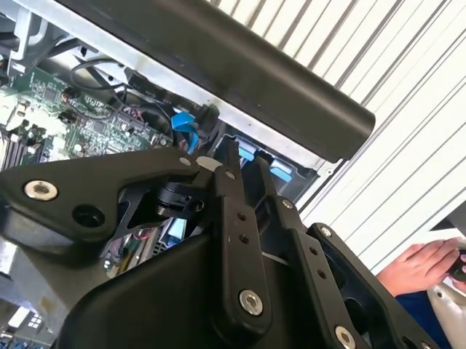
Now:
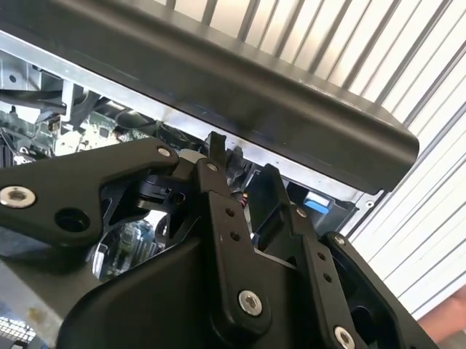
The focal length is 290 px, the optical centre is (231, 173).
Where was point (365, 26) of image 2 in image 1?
[328, 17]
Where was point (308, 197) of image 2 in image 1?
[273, 164]
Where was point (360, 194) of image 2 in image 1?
[322, 162]
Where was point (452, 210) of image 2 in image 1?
[383, 197]
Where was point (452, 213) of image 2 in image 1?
[382, 199]
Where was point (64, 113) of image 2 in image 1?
[16, 50]
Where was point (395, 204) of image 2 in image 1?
[337, 189]
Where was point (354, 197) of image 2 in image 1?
[316, 164]
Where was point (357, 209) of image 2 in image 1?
[318, 176]
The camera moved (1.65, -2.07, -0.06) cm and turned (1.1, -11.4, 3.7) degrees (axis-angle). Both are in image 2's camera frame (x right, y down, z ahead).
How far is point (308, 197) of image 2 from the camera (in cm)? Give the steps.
Same point in image 1: (273, 164)
Lens distortion: small
Without the rotation = (273, 164) rotated by (-1.1, 11.4, -3.7) degrees = (334, 165)
Parallax in y = 165 - 197 = -32 px
Pixels from centre = 165 - 173 = -8 px
Depth = (focal length * move down - pixels from centre * move ahead) / parallax = (290 * (-2.07) - (-8) * (-0.06)) / (-32) = (-600.3 - 0.48) / (-32) = -600.78 / (-32) = 18.8 cm
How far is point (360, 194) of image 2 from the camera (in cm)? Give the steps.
Same point in image 1: (322, 162)
Lens distortion: small
Without the rotation = (322, 162) rotated by (-1.1, 11.4, -3.7) degrees = (390, 159)
Parallax in y = 159 - 194 = -35 px
Pixels from centre = 159 - 173 = -14 px
Depth = (focal length * move down - pixels from centre * move ahead) / parallax = (290 * (-2.07) - (-14) * (-0.06)) / (-35) = (-600.3 - 0.84) / (-35) = -601.14 / (-35) = 17.2 cm
